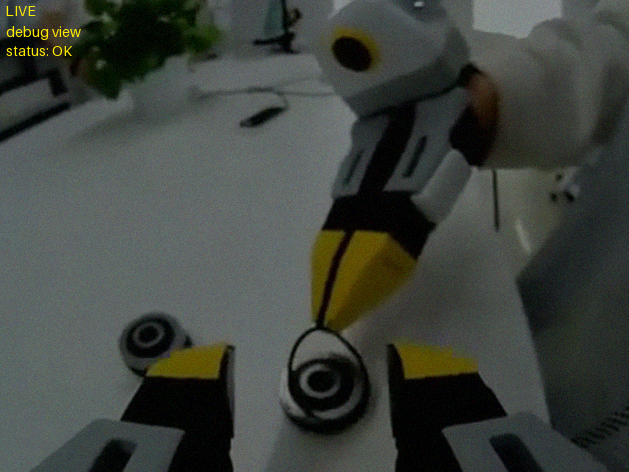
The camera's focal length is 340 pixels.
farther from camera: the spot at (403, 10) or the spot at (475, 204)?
the spot at (475, 204)
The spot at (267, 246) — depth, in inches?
approx. 11 in
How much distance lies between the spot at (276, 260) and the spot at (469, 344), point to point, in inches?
approx. 6 in
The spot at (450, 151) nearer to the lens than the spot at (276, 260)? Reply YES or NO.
YES
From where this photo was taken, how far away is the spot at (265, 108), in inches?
approx. 24 in
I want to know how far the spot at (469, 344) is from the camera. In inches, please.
approx. 7 in
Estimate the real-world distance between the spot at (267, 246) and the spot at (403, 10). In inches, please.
approx. 8 in
